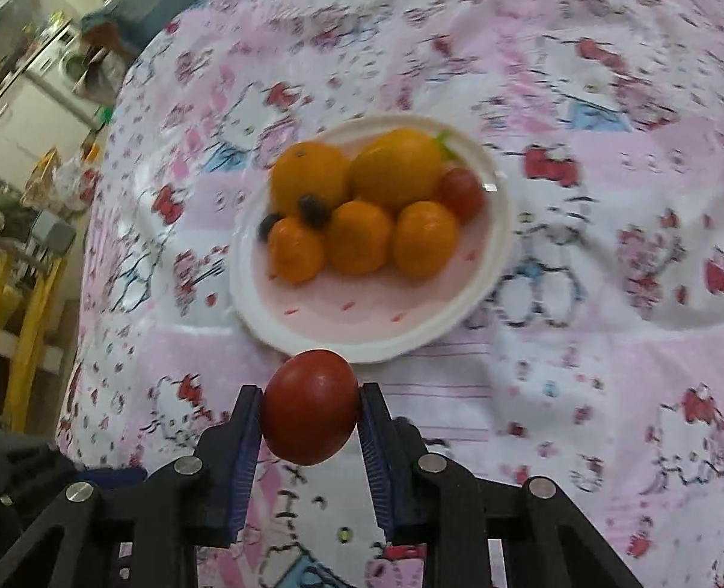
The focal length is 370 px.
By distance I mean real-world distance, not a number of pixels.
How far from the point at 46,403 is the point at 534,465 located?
158.4 cm

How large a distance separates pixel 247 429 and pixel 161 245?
26.2cm

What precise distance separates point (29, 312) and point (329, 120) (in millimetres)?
1514

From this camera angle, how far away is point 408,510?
6.7cm

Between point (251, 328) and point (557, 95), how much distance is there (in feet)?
0.948

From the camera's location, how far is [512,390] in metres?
0.175

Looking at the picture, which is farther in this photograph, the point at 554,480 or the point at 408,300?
the point at 408,300

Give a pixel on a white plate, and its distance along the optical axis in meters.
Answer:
(481, 275), 0.194 meters

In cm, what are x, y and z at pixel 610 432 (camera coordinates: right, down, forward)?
(12.9, 6.7, 14.8)

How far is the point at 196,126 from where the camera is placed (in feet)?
1.137

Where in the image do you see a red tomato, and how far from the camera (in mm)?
(459, 192), 212 mm

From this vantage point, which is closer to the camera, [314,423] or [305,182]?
[314,423]

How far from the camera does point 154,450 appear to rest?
0.727 feet

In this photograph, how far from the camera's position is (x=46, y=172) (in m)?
1.362

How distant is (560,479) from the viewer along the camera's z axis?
147mm

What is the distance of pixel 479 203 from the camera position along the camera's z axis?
21.5cm

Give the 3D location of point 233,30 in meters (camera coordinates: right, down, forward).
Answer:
(-0.168, -0.381, 0.408)

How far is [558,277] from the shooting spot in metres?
0.189

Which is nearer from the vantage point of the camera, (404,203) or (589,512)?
(589,512)
